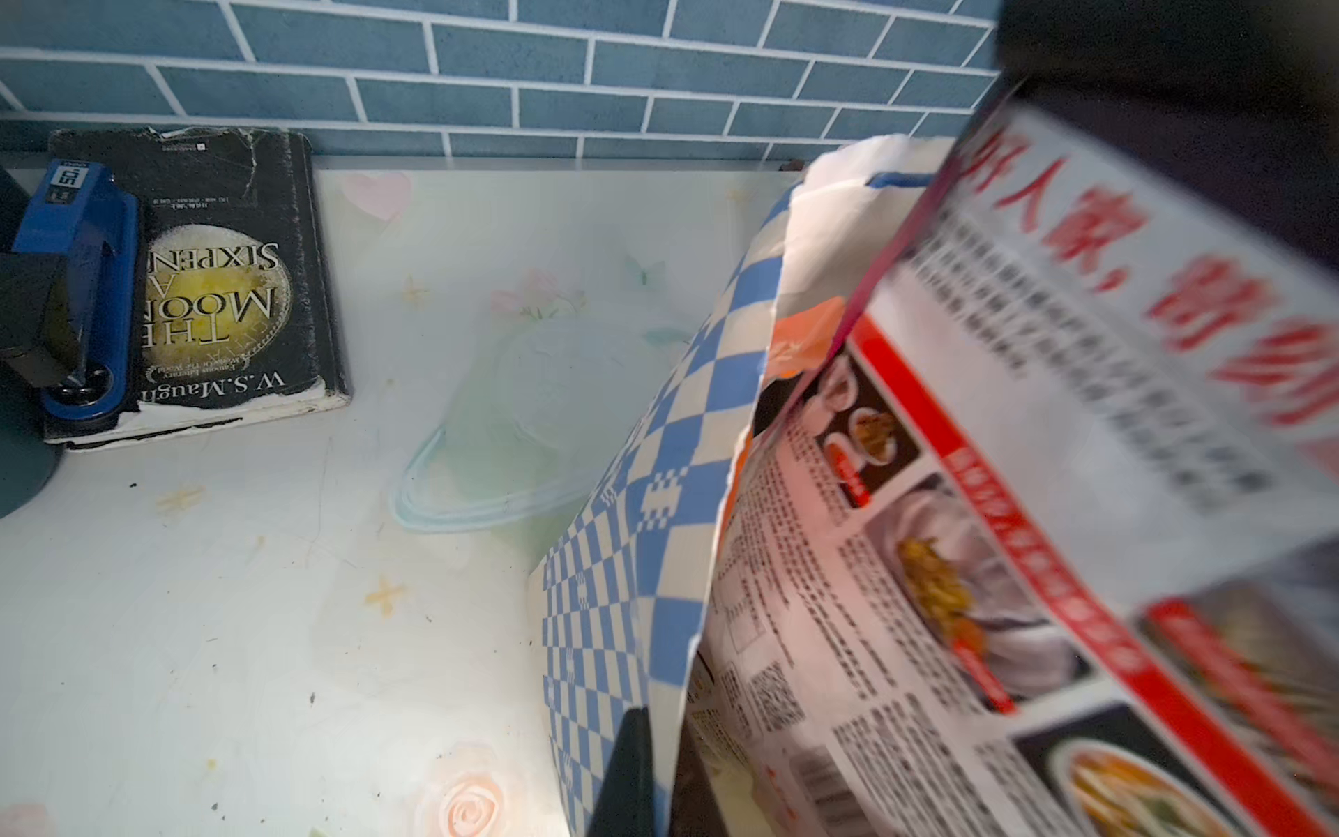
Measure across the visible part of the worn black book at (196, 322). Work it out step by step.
Actual span ≈ 21.6 cm
Opposite edges: (192, 128), (199, 431)
Span in pixels = √((199 - 192)² + (431 - 128)²) = 303 px
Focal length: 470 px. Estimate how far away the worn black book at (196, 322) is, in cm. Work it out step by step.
Depth = focal length · actual span / span in pixels = 470 · 21.6 / 303 = 33.5 cm
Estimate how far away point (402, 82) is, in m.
0.367
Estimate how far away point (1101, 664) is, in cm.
7.1
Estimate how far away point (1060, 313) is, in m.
0.071
